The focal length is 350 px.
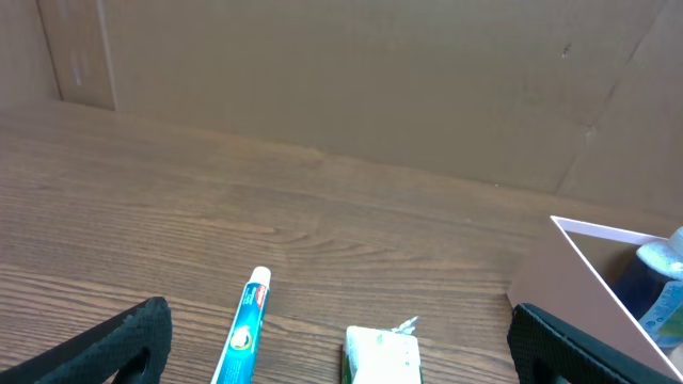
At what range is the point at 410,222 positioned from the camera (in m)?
0.468

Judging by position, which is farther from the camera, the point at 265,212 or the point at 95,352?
the point at 265,212

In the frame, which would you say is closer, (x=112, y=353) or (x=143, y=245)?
(x=112, y=353)

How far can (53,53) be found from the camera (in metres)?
0.574

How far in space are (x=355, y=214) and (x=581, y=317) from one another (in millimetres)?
265

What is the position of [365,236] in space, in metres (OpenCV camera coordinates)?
(0.028, 0.052, 0.423)

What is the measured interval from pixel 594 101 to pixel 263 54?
533 mm

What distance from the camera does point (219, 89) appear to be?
579mm

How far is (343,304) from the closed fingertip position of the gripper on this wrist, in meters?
0.239

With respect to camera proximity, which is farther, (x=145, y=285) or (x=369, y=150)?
(x=369, y=150)

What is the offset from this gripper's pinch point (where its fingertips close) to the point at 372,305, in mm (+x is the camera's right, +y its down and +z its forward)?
(30, 73, 233)

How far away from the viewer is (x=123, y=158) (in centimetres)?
47.8

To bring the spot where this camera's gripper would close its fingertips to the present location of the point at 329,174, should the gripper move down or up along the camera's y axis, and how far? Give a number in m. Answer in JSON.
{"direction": "up", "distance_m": 0.064}

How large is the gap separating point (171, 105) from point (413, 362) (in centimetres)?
56.7

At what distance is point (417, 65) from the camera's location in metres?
0.537

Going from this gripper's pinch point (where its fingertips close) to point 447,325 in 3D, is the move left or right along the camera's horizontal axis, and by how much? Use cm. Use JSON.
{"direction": "right", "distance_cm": 9.9}

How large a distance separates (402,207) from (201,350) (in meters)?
0.323

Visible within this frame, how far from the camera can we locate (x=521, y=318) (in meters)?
0.091

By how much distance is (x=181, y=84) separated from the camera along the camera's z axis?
22.84 inches

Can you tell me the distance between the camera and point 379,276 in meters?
0.364

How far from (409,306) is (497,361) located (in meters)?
0.087

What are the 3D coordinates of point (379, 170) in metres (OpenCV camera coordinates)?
(0.063, -0.040, 0.593)

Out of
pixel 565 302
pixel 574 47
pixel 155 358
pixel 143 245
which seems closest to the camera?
pixel 155 358

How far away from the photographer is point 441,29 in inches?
20.04

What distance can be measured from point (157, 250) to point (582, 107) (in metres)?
0.636

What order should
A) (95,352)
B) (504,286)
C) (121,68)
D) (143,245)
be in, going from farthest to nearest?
(121,68), (504,286), (143,245), (95,352)

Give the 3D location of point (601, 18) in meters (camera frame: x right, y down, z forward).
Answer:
(0.369, -0.249, 0.489)
